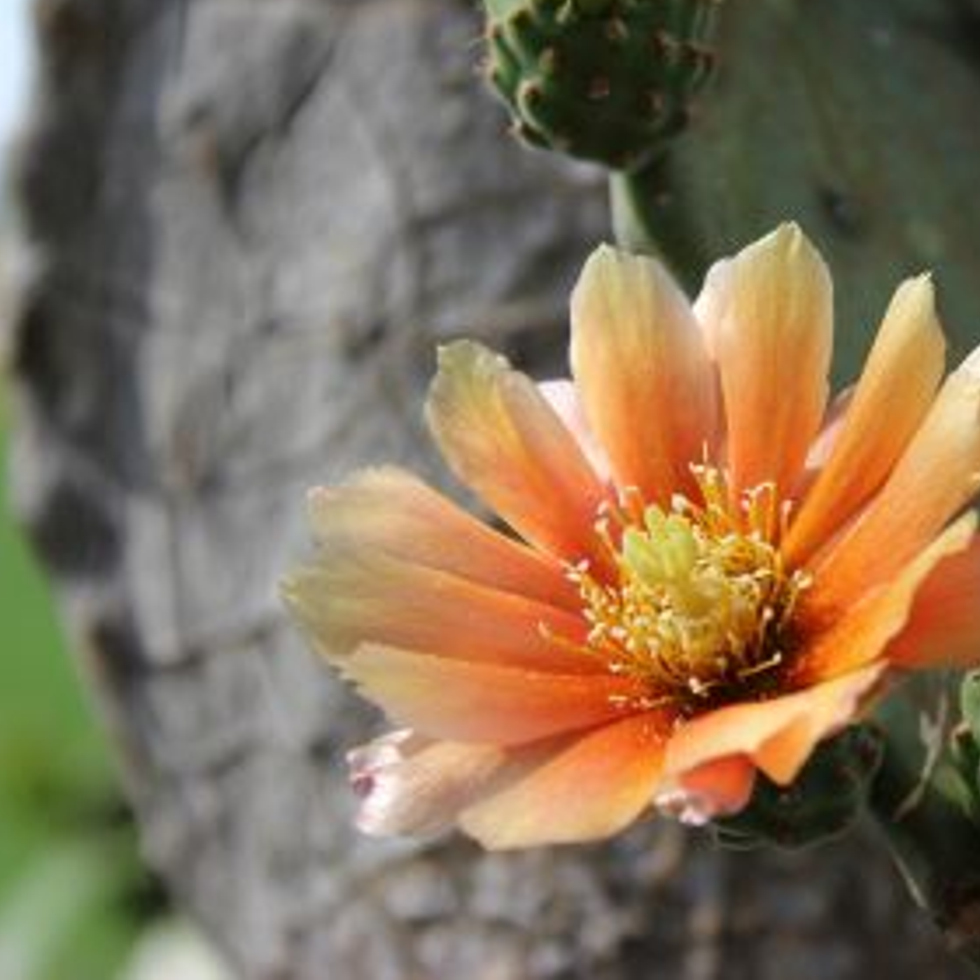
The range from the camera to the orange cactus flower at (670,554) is 35.1 centimetres.
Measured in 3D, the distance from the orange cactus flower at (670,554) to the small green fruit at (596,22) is 7.9 centimetres.
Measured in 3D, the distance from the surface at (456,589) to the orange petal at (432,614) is 0.3 centimetres.
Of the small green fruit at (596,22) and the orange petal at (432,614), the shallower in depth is the orange petal.
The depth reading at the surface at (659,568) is 35.2 centimetres.
